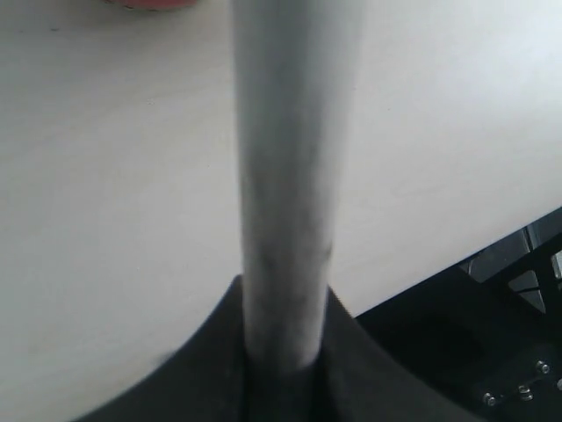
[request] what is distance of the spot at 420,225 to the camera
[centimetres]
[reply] Roughly 32.7 cm
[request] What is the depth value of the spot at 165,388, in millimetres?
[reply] Roughly 66 mm
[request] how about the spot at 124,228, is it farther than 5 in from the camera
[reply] Yep
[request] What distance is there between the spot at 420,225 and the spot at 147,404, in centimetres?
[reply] Roughly 29.4 cm
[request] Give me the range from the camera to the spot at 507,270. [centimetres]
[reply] Roughly 52.7 cm
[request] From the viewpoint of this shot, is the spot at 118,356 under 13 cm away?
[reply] Nope
